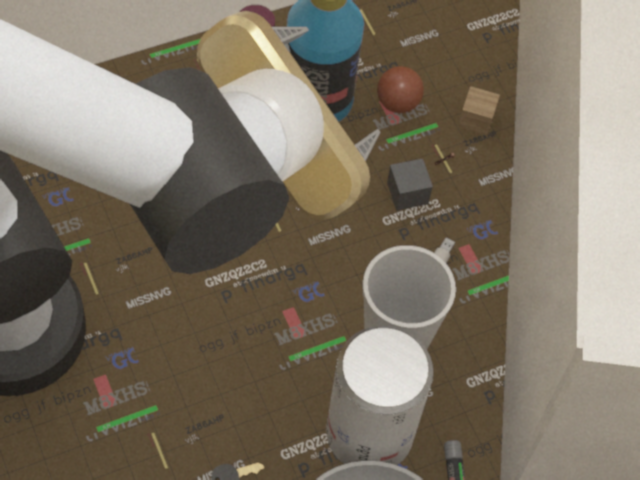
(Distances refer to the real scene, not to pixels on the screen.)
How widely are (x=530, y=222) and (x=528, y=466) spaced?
0.633ft

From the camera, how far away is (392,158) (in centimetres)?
118.4

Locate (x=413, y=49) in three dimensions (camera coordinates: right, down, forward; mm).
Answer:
(83, -169, 1243)

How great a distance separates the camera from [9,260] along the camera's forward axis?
90.3 cm

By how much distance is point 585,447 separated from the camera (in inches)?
36.26

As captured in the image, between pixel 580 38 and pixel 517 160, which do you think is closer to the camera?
pixel 580 38

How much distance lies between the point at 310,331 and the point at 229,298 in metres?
0.070

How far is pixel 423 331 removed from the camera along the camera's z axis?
1005mm

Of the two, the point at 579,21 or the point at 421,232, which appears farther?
the point at 421,232

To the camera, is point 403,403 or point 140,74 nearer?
point 403,403

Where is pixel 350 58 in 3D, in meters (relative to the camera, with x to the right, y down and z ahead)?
(0.025, -0.146, 1.126)

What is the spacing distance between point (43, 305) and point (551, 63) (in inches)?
16.34

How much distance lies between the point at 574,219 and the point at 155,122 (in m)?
0.271

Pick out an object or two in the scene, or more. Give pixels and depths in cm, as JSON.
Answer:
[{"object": "block", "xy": [478, 110], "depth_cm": 118.2}, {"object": "cup", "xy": [408, 291], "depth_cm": 106.8}]

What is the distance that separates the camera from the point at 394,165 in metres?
1.147

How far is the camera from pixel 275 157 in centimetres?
87.5

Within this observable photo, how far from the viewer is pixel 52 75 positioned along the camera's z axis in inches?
28.95

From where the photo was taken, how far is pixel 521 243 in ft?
3.564
